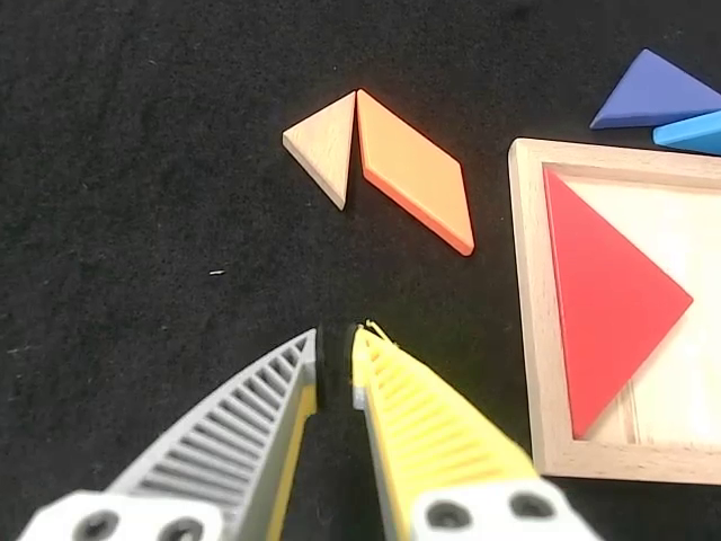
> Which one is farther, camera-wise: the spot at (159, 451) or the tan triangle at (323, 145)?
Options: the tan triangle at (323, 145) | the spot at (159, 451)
the tan triangle at (323, 145)
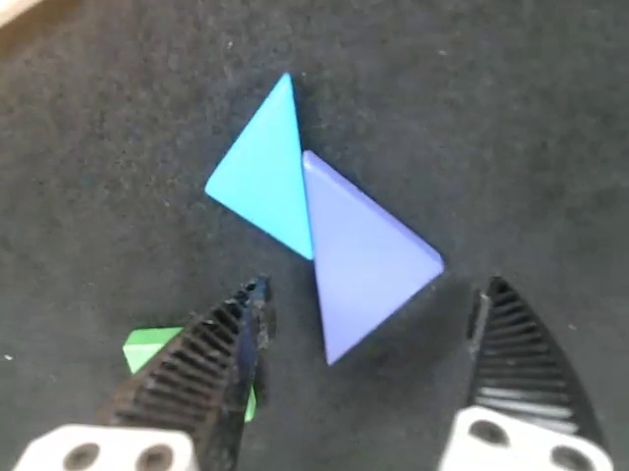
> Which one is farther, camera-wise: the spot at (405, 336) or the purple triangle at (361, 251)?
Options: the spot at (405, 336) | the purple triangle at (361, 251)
the spot at (405, 336)
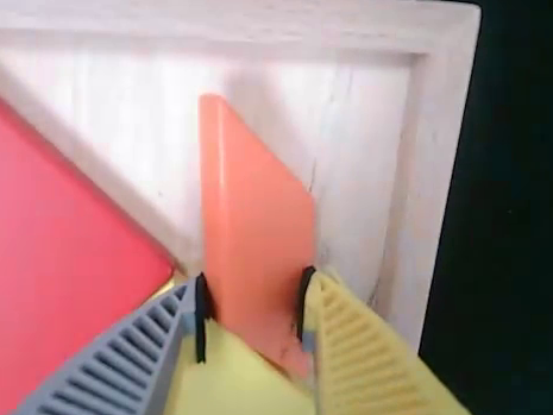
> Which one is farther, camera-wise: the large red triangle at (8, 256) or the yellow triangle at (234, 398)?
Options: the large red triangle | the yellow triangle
the yellow triangle
